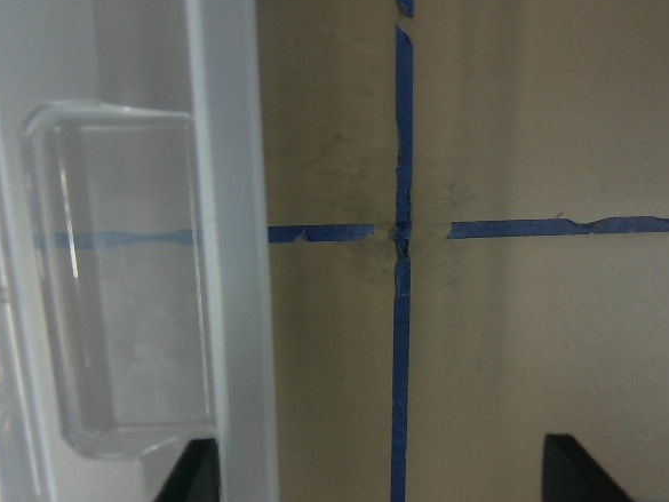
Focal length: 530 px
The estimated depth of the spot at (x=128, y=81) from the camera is 288 mm.
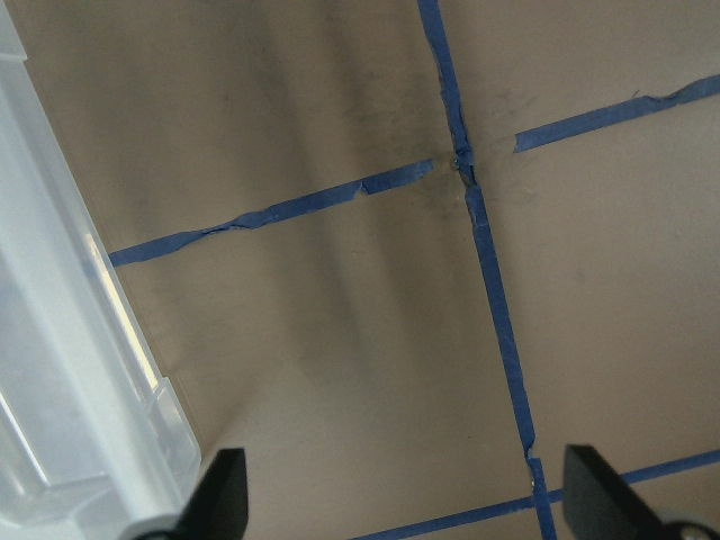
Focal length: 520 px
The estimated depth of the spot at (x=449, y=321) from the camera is 315 mm.
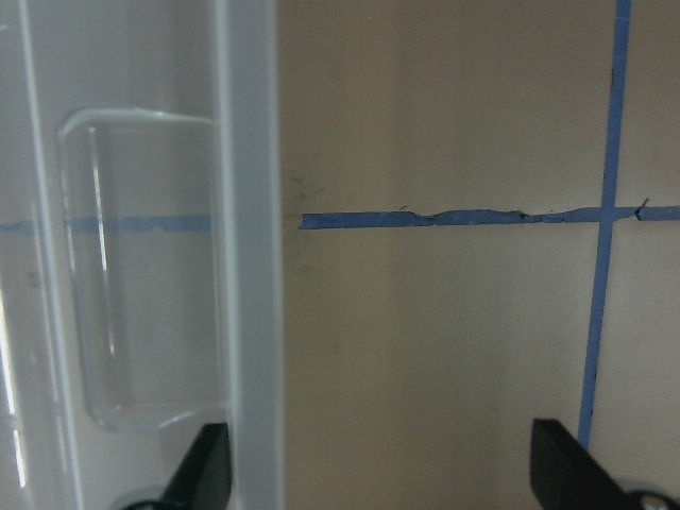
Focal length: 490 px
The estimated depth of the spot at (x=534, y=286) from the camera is 345 mm.
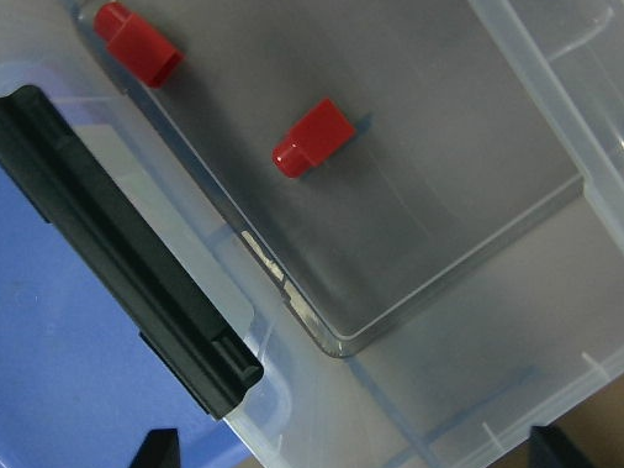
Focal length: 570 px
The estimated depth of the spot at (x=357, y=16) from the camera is 407 mm.
